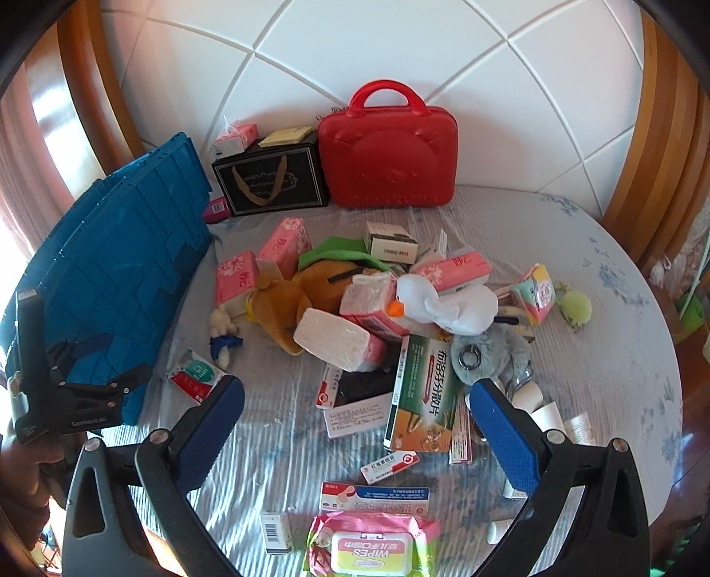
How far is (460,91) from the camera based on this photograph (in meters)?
0.476

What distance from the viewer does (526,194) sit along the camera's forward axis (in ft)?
2.105

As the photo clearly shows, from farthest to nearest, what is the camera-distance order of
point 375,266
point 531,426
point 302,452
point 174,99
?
point 174,99
point 375,266
point 302,452
point 531,426

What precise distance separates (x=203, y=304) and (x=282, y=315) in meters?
0.267

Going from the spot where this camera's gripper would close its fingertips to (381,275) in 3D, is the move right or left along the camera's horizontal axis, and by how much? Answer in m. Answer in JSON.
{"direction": "right", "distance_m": 0.030}

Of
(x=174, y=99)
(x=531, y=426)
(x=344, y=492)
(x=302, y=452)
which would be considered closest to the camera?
(x=531, y=426)

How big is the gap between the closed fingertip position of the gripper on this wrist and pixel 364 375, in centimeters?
24.4

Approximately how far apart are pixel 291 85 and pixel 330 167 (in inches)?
10.49

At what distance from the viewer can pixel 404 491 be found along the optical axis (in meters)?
0.270

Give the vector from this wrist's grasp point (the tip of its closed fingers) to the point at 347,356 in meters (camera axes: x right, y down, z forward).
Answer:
(-0.010, 0.026, 0.170)

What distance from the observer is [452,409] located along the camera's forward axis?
31.7 cm

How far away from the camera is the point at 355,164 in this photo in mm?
518

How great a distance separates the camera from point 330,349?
30.7cm

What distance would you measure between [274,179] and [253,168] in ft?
0.199

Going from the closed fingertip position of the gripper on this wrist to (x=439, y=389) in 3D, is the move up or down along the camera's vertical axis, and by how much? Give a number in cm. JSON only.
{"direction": "down", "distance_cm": 7.6}

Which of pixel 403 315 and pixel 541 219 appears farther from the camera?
pixel 541 219

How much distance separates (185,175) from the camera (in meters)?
0.448

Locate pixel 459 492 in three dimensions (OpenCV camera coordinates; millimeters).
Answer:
(137, 254, 273)

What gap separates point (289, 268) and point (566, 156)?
82.7cm

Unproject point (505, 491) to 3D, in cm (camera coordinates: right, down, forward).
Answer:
(20.2, 25.6, 25.5)

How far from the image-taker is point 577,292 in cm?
37.4

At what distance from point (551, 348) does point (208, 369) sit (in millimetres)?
589

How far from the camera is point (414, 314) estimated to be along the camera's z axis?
0.963 ft

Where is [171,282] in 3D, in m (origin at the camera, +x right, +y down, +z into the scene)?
(-0.357, -0.033, 0.442)

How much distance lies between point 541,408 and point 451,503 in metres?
0.180

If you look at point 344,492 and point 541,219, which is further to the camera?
point 541,219

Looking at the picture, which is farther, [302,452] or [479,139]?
[479,139]
